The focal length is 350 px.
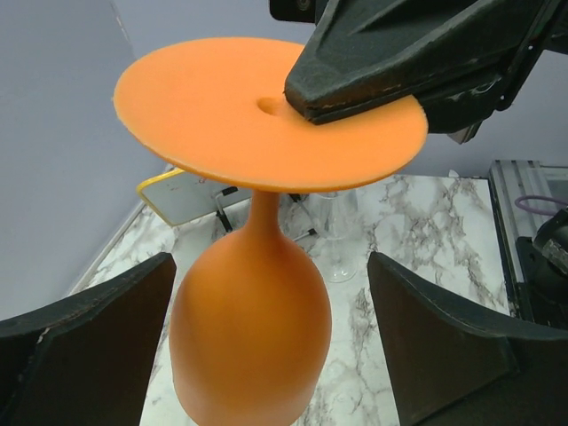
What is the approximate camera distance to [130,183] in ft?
2.515

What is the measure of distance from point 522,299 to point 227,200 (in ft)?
1.603

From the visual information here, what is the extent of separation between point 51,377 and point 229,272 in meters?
0.059

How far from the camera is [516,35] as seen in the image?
102 millimetres

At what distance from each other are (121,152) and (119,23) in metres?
0.255

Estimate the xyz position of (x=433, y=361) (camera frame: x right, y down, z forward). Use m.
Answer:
(0.036, 0.036, 0.085)

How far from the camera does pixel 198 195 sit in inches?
21.51

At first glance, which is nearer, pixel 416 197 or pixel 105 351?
pixel 105 351

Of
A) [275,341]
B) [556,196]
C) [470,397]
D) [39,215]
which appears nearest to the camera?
[470,397]

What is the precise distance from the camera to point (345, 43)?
0.098 m

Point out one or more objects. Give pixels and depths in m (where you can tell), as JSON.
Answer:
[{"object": "clear glass", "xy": [337, 252]}, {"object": "bowl", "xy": [252, 337], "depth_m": 0.120}]

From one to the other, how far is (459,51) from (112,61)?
756 millimetres

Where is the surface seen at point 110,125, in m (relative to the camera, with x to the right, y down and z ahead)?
(-0.356, -0.185, 0.696)

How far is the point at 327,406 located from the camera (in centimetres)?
43.6

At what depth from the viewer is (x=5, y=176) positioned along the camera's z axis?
1.675ft

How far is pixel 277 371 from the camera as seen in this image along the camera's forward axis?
0.126 meters

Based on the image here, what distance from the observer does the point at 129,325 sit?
10.6 cm

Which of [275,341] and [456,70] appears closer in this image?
[456,70]
